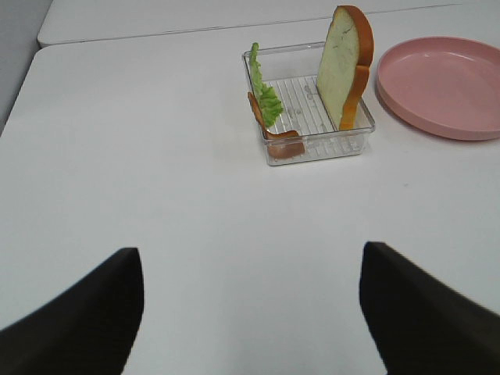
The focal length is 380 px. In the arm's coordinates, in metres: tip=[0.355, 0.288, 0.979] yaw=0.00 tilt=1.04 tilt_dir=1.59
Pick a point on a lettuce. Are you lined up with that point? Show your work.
Lettuce: pixel (269, 105)
Going straight down, the gripper lands: below the picture
Error right in the picture ≈ 0.028 m
Error up in the picture ≈ 0.359 m
Picture right, in the arm's axes = (cos(yaw), sin(yaw)) = (cos(0.00), sin(0.00)) = (1.000, 0.000)
Picture up, in the arm's axes = (-sin(yaw), cos(yaw)) = (0.000, 1.000)
Move = error right × picture right + error up × picture up = 0.028 × (1.000, 0.000) + 0.359 × (0.000, 1.000) = (0.028, 0.359) m
Goal = tip + move = (0.355, 0.288) + (0.028, 0.359) = (0.383, 0.647) m
Length of the move = √(0.028² + 0.359²) = 0.360 m
Lined up (within 0.02 m)? 0.360 ≥ 0.02, so no
